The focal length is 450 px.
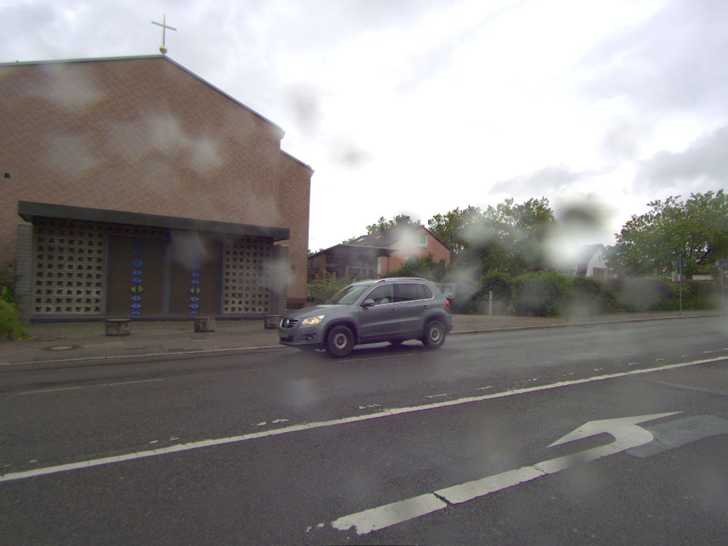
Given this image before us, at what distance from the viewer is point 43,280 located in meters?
16.6

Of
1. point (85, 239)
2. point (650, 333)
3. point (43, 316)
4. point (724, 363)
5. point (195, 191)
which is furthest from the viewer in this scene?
point (195, 191)

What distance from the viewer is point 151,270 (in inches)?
730

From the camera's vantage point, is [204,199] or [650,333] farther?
[204,199]

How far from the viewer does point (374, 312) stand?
987cm

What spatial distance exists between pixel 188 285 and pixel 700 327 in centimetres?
1912

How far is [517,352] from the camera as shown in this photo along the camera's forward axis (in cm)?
917

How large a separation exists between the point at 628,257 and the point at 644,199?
25.5 feet

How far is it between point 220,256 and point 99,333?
317 inches

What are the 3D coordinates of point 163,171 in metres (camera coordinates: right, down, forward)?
(-9.73, -4.72, 22.07)

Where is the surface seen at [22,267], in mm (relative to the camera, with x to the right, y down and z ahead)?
(-11462, -165, 15366)

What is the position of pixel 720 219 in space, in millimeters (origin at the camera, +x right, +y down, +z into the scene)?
(38423, -5593, 47308)

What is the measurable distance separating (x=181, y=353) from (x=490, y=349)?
263 inches

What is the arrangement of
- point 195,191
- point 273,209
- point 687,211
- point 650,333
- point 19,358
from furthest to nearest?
point 687,211, point 273,209, point 195,191, point 650,333, point 19,358

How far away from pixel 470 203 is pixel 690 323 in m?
63.1

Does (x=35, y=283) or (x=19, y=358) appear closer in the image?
(x=19, y=358)

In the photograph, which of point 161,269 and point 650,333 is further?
point 161,269

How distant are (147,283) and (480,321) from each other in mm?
13388

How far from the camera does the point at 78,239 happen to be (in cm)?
1720

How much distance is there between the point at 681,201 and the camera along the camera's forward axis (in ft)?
159

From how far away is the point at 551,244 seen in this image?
4525 cm

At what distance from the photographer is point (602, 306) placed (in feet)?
76.9

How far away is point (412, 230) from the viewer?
53.0 metres
